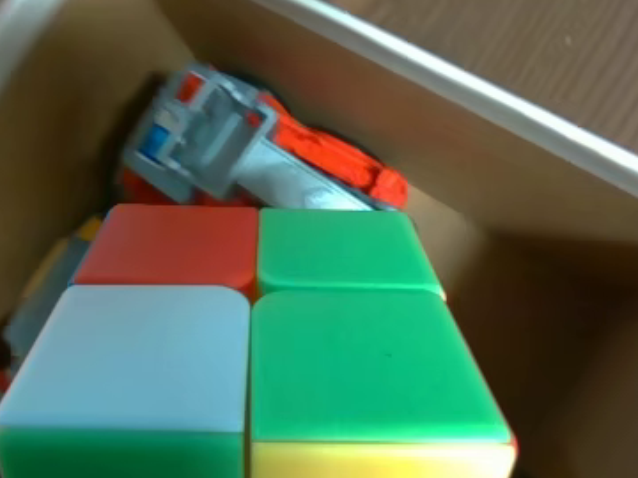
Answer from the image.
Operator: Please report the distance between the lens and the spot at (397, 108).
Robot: That's 15.7 cm.
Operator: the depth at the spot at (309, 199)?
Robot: The depth is 14.6 cm.
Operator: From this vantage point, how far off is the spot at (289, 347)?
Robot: Somewhere near 6.7 cm.
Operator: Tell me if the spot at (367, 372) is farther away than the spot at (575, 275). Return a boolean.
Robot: False
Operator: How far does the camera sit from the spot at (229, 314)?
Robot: 7.1 cm.
